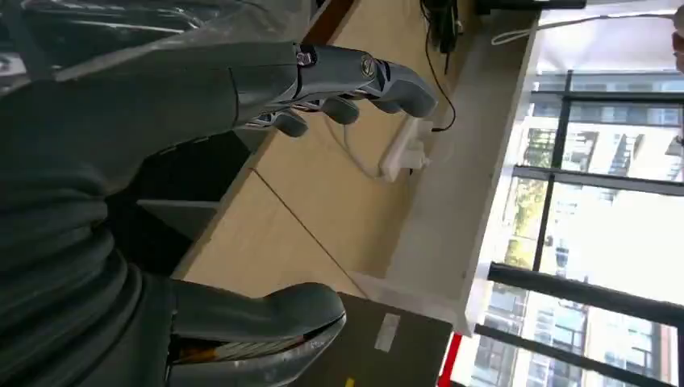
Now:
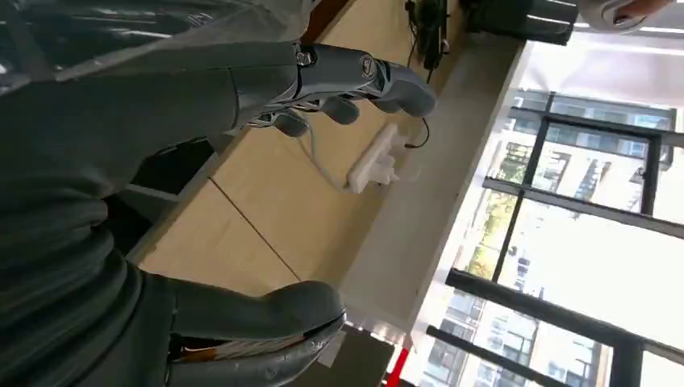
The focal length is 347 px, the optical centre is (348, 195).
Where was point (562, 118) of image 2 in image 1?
[584, 96]
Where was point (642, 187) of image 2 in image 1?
[681, 157]
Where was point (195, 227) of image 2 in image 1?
[243, 219]
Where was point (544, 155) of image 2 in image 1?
[569, 138]
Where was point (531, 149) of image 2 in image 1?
[554, 134]
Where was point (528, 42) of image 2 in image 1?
[543, 13]
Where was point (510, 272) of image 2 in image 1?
[549, 263]
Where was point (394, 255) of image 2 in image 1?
[435, 241]
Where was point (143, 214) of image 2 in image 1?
[183, 232]
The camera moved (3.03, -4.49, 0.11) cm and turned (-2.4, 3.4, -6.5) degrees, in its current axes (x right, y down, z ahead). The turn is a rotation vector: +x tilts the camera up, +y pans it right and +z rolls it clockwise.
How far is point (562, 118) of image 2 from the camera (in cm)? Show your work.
Same point in image 1: (584, 96)
Lens distortion: small
Corrected for the turn = (584, 96) rotated by (2.4, -3.4, 6.5) degrees = (567, 110)
Shift in y = 110 - 118 = -8 px, too small to triangulate
Estimated depth: about 201.0 cm
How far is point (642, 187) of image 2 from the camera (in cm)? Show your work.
Same point in image 1: (681, 157)
Lens distortion: small
Corrected for the turn = (681, 157) rotated by (2.4, -3.4, 6.5) degrees = (647, 180)
Shift in y = 180 - 187 = -7 px, too small to triangulate
Estimated depth: about 185.7 cm
